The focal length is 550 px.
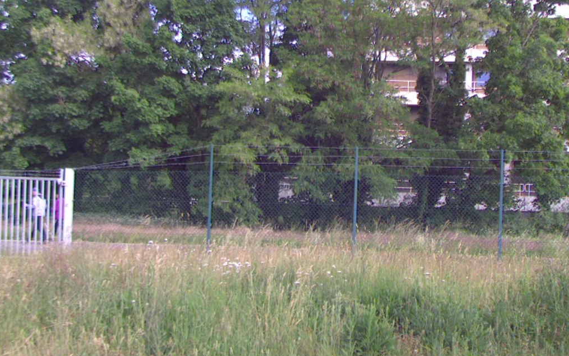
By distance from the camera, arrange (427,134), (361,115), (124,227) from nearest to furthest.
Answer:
(124,227), (427,134), (361,115)

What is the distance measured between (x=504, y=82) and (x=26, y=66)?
59.0 ft

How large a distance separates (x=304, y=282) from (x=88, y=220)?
19527mm

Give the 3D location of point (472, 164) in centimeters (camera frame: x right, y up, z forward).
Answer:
(754, 52, 2204)

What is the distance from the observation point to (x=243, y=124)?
25170mm

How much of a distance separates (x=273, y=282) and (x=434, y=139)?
16.5 m

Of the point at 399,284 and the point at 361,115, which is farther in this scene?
the point at 361,115

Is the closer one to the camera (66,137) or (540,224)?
(540,224)

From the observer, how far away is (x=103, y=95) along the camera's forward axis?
86.7ft

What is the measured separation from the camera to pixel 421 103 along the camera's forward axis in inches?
1053

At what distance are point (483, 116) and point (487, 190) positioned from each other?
439cm

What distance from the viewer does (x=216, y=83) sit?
21593 millimetres

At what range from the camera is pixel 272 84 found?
19789 mm

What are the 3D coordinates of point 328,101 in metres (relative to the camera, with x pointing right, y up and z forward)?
(1.62, 2.70, 20.38)

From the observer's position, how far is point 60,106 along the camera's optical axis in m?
22.2

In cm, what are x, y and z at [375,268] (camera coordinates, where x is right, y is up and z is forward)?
(107, -103, 643)

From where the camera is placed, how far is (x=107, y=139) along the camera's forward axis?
26372 mm

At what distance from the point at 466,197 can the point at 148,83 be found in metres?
14.3

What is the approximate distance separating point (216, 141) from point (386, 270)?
15.5 metres

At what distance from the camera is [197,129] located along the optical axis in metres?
23.3

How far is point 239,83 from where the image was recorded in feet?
63.5

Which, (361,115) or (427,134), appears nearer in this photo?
(427,134)

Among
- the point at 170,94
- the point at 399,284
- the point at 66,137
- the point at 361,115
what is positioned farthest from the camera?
the point at 66,137
